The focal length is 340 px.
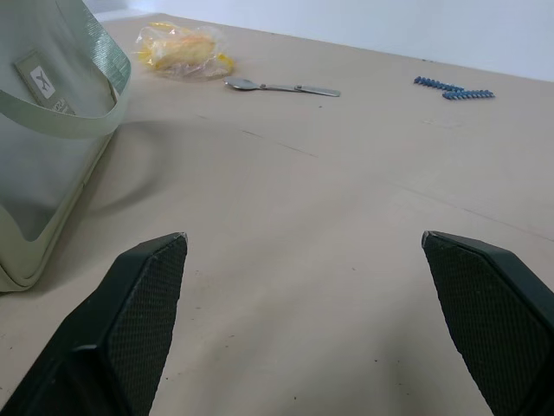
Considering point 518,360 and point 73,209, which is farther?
point 73,209

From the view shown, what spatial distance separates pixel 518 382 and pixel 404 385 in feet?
0.25

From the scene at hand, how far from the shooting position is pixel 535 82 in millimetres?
435

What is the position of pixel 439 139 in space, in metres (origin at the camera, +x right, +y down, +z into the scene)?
(0.153, -0.062, 0.311)

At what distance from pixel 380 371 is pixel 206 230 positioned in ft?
0.41

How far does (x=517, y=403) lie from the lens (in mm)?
64

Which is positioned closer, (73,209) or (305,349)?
(305,349)

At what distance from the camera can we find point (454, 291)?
0.09 meters

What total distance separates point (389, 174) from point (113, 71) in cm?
24.2

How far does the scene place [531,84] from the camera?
1.408 feet

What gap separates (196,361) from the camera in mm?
147

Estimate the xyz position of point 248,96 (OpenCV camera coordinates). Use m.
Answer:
(-0.028, -0.131, 0.403)

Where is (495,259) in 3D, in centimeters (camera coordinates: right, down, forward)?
(4.8, 1.1, 7.3)

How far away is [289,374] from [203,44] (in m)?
0.47

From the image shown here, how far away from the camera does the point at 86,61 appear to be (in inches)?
10.85

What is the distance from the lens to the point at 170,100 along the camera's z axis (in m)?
0.39

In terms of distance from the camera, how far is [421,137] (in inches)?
12.39

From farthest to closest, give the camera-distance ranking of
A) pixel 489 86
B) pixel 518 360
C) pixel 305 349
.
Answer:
pixel 489 86 → pixel 305 349 → pixel 518 360

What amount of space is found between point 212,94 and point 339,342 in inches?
13.40

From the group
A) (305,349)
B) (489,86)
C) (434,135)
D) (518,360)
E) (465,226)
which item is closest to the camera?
(518,360)

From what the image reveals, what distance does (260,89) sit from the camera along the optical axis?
0.42 m

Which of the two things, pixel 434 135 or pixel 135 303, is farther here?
pixel 434 135

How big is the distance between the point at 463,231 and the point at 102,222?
9.00 inches
